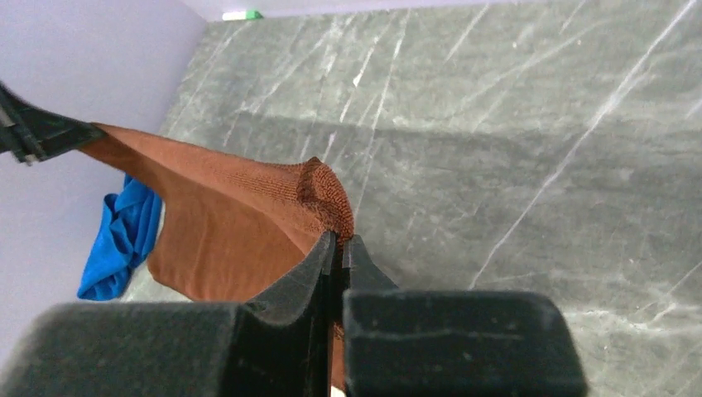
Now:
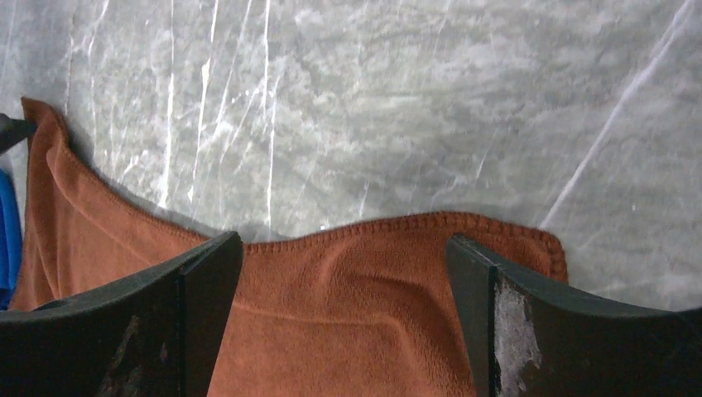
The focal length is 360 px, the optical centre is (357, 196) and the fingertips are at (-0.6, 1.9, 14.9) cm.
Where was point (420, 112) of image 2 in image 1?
[451, 178]
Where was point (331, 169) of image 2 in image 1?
[397, 202]
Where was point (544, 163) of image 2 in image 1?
[506, 211]
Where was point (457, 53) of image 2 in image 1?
[474, 153]
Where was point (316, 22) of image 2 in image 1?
[405, 124]
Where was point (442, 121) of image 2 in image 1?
[461, 184]
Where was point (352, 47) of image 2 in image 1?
[422, 140]
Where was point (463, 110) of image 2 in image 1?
[472, 180]
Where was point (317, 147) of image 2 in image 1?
[391, 189]
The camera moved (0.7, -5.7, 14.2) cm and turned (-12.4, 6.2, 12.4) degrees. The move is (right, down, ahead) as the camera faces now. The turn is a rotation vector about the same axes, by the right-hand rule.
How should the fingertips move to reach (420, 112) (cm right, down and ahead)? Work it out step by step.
Match in image 1: (451, 178)
Lens distortion: small
Without the rotation = (451, 178) rotated by (12.4, -6.2, -12.4) degrees = (399, 83)
Disparity in y = 83 − 112 = -29 px
Pixels from centre = 83 − 196 = -113 px
Depth = (focal length × move down − pixels from centre × move ahead) / disparity = (360 × (-5.7) − (-113) × 14.2) / (-29) = (-2052 − (-1604.6)) / (-29) = -447.4 / (-29) = 15.4 cm
Right of the camera = (x − centre x) × depth / focal length = (420 − 357) × 15.4 / 360 = 2.7 cm
Down from the camera = (y − centre y) × depth / focal length = (112 − 196) × 15.4 / 360 = -3.6 cm
Offset = (right, down, depth) − fingertips = (2.7, -3.6, 15.4) − (-0.6, 1.9, 14.9) = (3.3, -5.5, 0.5) cm
Between the fingers? no
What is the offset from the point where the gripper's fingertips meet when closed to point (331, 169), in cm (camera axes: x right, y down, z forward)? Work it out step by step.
Match in image 1: (397, 202)
Lens distortion: small
Without the rotation = (397, 202) rotated by (12.4, -6.2, -12.4) degrees = (350, 119)
Disparity in y = 119 − 169 = -50 px
Pixels from centre = 119 − 196 = -77 px
Depth = (focal length × move down − pixels from centre × move ahead) / disparity = (360 × (-5.7) − (-77) × 14.2) / (-50) = (-2052 − (-1093.4)) / (-50) = -958.6 / (-50) = 19.2 cm
Right of the camera = (x − centre x) × depth / focal length = (331 − 357) × 19.2 / 360 = -1.4 cm
Down from the camera = (y − centre y) × depth / focal length = (169 − 196) × 19.2 / 360 = -1.4 cm
Offset = (right, down, depth) − fingertips = (-1.4, -1.4, 19.2) − (-0.6, 1.9, 14.9) = (-0.8, -3.3, 4.3) cm
Between the fingers? no
